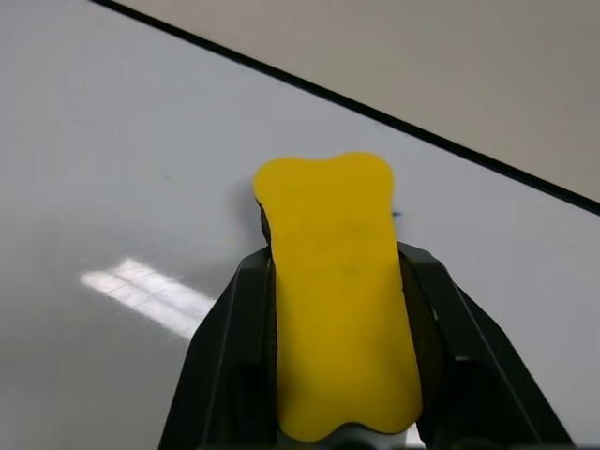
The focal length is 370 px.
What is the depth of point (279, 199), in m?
0.093
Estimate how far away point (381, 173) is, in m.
0.097
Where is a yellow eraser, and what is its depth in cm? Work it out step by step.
Position in the image: (339, 292)
Edges: (323, 160), (352, 422)
Apparent span = √((352 − 323)² + (422 − 160)²) = 264 px
Real span ≈ 6.1 cm
Distance = focal length × real span ÷ apparent span = 370 × 6.1 ÷ 264 = 8.5 cm
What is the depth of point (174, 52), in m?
0.130
